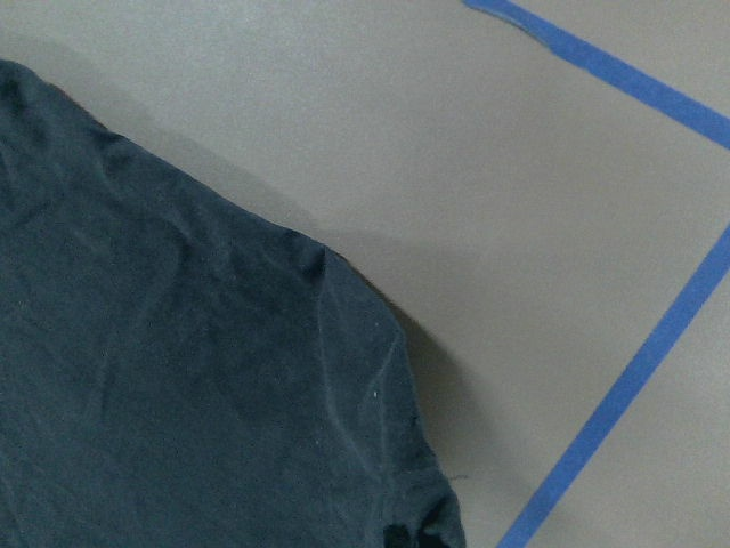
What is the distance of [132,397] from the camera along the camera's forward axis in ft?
0.879

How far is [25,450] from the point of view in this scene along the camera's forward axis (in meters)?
0.278

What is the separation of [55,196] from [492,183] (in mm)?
216

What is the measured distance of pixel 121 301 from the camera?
0.265m

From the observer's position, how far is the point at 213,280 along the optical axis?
0.255 meters

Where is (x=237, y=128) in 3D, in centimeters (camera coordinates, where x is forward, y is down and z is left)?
(24.9, -6.8, 6.1)

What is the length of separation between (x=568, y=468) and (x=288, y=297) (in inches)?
5.78

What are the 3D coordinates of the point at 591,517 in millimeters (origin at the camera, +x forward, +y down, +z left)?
(231, 108, -99)

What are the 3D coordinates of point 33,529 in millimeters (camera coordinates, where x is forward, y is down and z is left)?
(284, 139, 180)

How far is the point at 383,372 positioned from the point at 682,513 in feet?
0.464

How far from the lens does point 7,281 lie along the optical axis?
0.274 m

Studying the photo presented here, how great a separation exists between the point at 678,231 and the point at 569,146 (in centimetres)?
5.5

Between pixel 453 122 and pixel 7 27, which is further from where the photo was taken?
pixel 7 27

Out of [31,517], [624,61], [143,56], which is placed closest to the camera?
[624,61]

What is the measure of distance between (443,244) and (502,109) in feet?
0.206

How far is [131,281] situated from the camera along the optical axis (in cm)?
26.3

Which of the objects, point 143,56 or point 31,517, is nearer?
point 143,56

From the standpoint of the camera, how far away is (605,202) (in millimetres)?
219

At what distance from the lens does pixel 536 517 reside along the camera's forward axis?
0.236 meters

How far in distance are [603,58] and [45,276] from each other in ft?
0.923

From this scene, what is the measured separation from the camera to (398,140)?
0.234 metres

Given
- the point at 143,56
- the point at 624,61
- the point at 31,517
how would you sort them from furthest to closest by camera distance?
the point at 31,517, the point at 143,56, the point at 624,61
